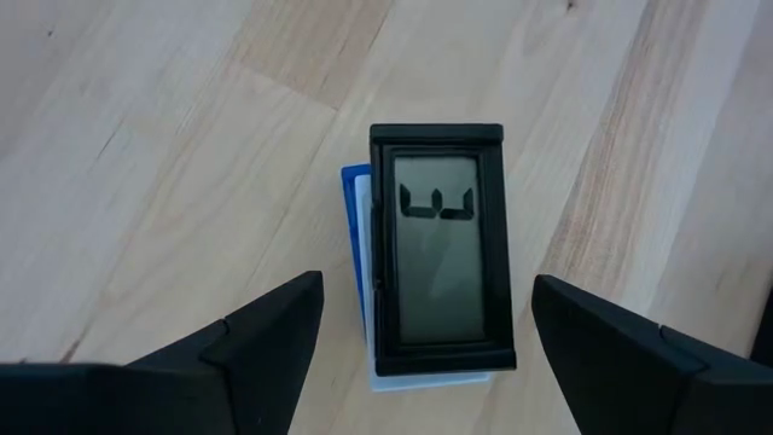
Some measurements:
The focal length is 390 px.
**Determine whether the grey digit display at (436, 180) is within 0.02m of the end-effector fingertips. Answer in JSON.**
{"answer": false}

